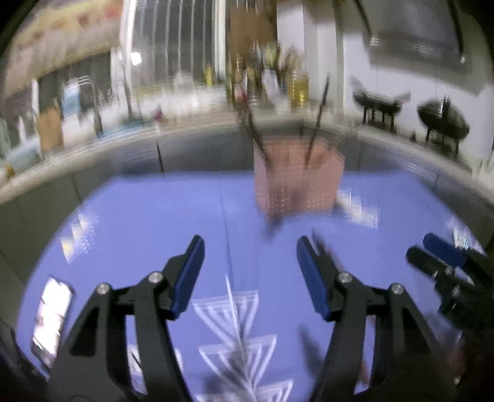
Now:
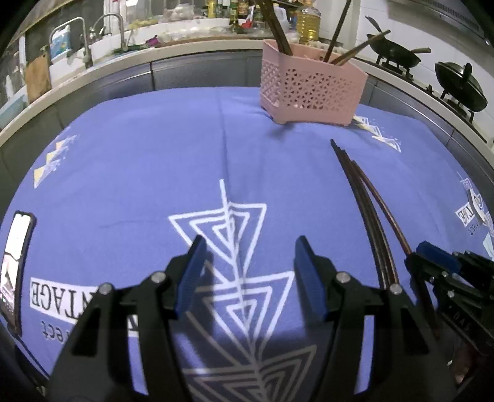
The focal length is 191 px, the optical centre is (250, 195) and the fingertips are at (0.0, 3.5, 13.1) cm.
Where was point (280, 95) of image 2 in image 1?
[269, 202]
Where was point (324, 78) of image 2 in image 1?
[305, 182]
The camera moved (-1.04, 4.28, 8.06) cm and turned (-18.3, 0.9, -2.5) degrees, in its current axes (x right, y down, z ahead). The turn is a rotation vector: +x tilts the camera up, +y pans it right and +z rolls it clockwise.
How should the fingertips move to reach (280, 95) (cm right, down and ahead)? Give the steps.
Same point in image 1: (269, 202)
Lens distortion: too large to triangulate
Estimated depth ≈ 23.1 cm
Right of the camera ≈ 4.1 cm
Down from the camera ≈ -13.5 cm
From the fingertips = (right, down, depth) - fingertips = (4.1, -13.5, 23.1) - (0.0, 3.5, 13.1) = (4.1, -17.0, 10.0) cm
Between the fingers? no
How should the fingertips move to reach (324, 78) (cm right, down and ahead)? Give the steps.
Same point in image 1: (305, 182)
Lens distortion: too large to triangulate
Estimated depth ≈ 21.8 cm
Right of the camera ≈ 10.4 cm
Down from the camera ≈ -16.5 cm
From the fingertips = (right, down, depth) - fingertips = (10.4, -16.5, 21.8) - (0.0, 3.5, 13.1) = (10.4, -20.0, 8.7) cm
Between the fingers? no
